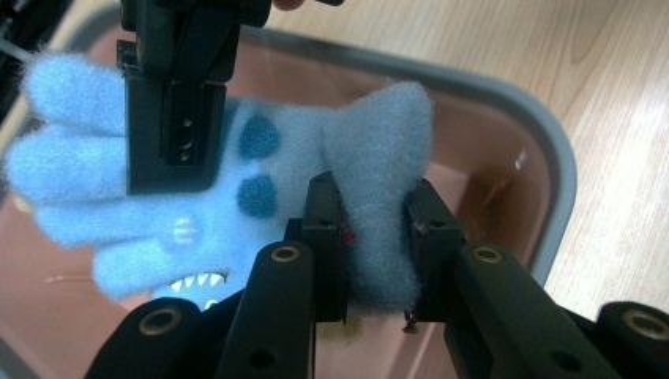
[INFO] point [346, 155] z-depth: 8.9 cm
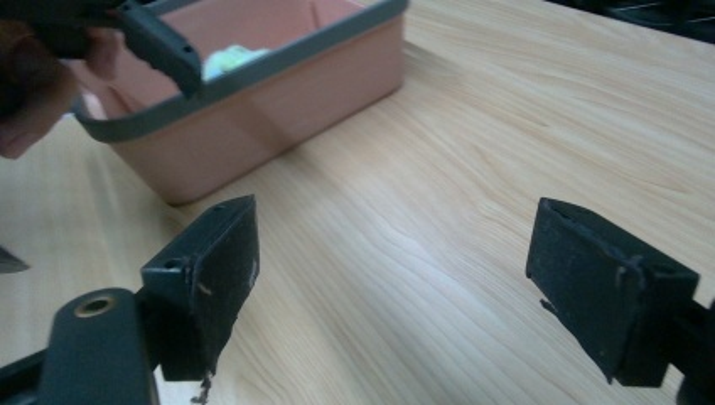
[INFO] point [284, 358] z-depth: 20.1 cm
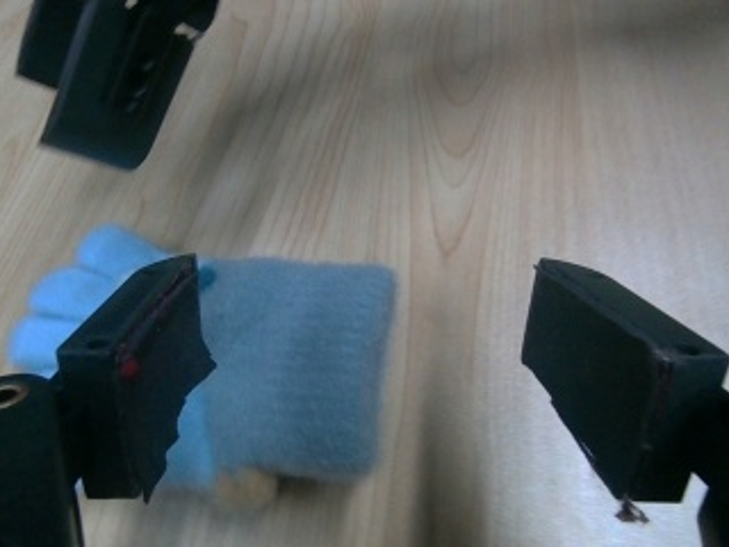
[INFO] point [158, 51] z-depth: 11.3 cm
